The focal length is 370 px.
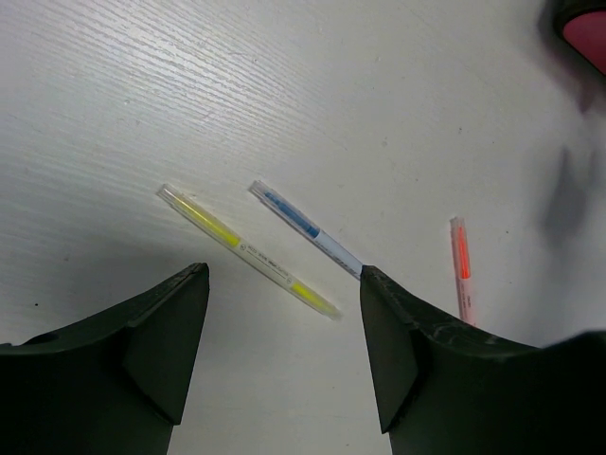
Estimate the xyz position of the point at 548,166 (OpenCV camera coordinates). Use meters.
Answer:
(0.230, -0.059, 0.335)

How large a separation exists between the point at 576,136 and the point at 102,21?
38.9cm

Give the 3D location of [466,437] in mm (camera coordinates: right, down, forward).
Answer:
(29, 35, 62)

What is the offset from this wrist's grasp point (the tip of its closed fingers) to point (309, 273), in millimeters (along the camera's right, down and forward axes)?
(15, 13, 109)

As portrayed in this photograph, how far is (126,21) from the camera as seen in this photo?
0.18 m

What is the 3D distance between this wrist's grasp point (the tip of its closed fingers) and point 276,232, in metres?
0.09

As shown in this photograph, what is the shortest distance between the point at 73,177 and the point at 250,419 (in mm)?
200

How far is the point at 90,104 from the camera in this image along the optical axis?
0.604 ft

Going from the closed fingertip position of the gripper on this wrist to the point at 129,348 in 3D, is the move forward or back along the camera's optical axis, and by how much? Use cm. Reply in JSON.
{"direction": "back", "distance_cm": 6.8}

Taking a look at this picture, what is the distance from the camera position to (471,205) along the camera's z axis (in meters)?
0.31

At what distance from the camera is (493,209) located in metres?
0.32

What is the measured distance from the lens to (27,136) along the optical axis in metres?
0.18

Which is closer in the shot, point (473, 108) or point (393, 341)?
point (393, 341)

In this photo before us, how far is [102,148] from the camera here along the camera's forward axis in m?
0.19

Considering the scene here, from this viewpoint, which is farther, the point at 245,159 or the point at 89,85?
the point at 245,159

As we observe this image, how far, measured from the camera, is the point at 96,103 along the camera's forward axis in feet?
0.61

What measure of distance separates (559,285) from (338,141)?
0.31 metres

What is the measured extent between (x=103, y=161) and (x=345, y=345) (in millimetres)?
209

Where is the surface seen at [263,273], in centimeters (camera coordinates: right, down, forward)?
(-2.1, 2.8, 24.5)

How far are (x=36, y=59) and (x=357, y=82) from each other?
0.576ft

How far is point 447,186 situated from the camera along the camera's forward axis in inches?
11.46

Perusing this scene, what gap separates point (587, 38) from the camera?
0.929 ft

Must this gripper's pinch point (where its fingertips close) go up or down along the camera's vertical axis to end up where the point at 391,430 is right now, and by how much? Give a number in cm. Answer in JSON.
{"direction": "down", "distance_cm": 3.8}

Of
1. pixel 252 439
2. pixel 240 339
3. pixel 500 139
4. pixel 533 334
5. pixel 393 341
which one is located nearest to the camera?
pixel 393 341

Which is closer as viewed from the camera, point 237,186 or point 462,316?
point 237,186

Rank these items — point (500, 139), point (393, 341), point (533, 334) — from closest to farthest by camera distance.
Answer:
point (393, 341) < point (500, 139) < point (533, 334)

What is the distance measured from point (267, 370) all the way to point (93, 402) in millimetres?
209
